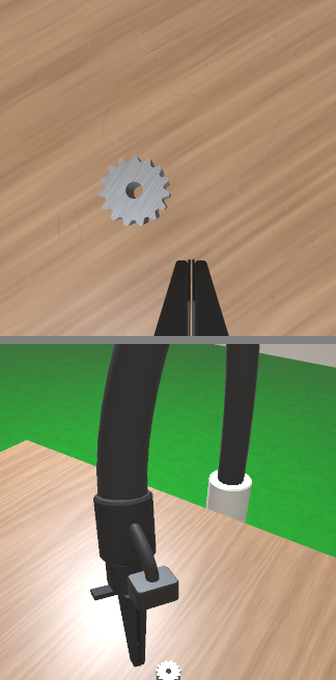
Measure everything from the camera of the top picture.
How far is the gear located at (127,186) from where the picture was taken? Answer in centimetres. about 12.9 cm
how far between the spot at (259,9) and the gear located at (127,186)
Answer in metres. about 0.121 m
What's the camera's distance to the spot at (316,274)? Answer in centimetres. about 14.2 cm
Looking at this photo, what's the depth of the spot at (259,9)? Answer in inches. about 6.3 in
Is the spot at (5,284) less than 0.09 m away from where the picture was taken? no
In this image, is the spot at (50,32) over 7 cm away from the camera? yes
